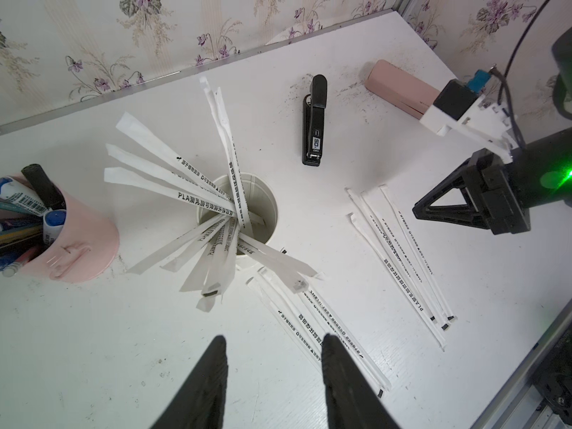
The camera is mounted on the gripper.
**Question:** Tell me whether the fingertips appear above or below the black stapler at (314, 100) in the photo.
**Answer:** Below

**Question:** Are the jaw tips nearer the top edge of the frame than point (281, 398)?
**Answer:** Yes

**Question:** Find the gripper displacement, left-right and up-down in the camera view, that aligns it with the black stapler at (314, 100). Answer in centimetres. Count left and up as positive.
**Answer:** -6.1, 5.9

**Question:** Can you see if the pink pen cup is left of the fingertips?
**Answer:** Yes

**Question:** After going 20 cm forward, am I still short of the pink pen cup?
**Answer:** No

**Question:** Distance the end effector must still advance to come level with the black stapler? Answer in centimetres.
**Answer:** 40.0

